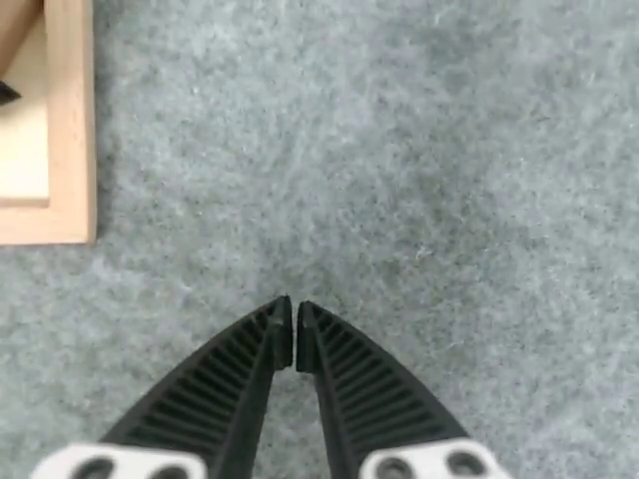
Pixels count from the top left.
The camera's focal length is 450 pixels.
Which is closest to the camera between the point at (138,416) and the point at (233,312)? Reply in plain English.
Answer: When the point at (138,416) and the point at (233,312) are compared by distance to the camera, the closer is the point at (138,416).
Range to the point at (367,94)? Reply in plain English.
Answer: Measured from the camera, the point at (367,94) is 13.6 centimeters away.
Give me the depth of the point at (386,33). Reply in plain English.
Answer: Along the camera's viewing axis, the point at (386,33) is 13.7 centimeters out.
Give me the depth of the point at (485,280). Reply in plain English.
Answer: Looking through the camera, the point at (485,280) is about 14.1 centimeters away.
